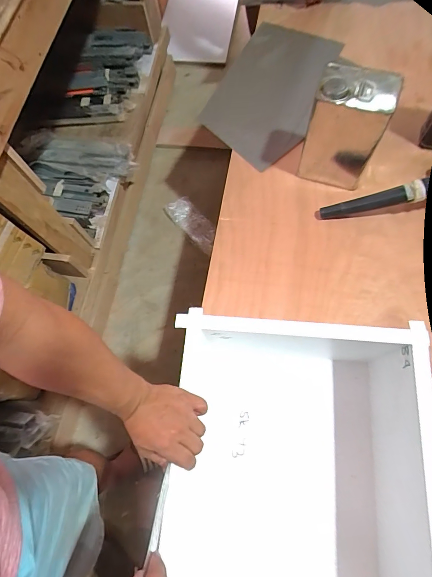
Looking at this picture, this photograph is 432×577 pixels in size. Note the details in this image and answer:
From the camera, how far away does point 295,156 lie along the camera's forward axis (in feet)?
2.980

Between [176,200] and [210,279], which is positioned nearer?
[210,279]

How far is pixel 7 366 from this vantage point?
34.0 centimetres

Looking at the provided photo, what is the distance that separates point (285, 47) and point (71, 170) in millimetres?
801

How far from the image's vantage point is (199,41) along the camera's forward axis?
1.651 metres

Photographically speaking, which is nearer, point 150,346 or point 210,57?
point 150,346

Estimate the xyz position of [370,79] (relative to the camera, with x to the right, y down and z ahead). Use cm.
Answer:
(29.6, -39.8, 64.8)

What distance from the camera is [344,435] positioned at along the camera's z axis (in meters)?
0.713

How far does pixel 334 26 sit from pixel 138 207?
940 mm

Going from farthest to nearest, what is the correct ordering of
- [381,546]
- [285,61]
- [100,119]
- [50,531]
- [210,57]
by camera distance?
[210,57] → [100,119] → [285,61] → [381,546] → [50,531]

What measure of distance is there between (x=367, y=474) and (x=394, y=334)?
335 mm

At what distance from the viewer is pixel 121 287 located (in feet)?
4.329

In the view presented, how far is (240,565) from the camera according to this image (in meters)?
0.572

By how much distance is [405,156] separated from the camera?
2.905 ft

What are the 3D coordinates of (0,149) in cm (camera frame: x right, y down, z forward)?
(-43.5, -28.1, 68.5)

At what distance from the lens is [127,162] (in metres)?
1.192

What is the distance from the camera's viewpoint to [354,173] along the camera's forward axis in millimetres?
844

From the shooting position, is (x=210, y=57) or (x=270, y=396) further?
(x=210, y=57)

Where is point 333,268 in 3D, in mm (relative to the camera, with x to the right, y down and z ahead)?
(278, -48, 800)

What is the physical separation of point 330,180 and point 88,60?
1.045m

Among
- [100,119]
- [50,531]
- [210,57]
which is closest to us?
[50,531]

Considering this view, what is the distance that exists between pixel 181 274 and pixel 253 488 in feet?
2.684

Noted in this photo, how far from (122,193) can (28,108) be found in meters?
0.468
